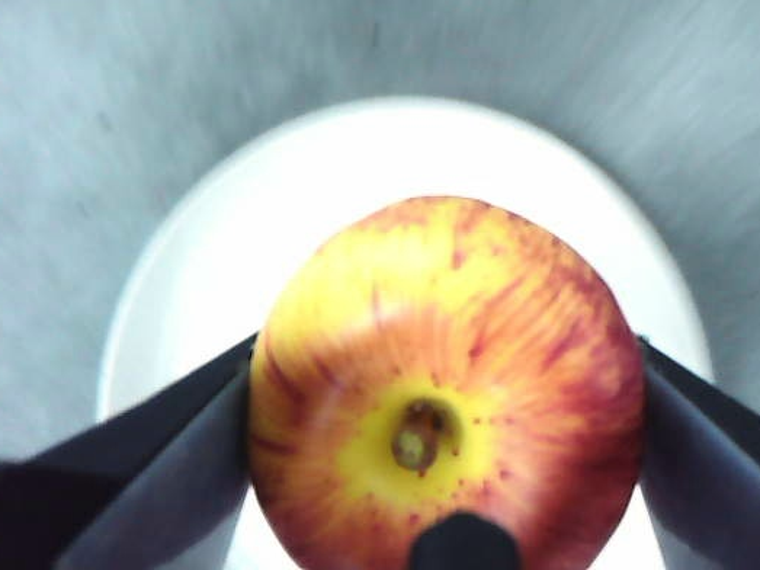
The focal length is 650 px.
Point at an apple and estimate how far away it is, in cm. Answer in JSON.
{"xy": [446, 362], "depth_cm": 9.3}
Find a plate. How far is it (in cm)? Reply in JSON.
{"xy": [207, 279], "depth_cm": 24.8}
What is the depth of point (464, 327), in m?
0.092
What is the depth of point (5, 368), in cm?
26.3
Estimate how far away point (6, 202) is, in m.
0.278
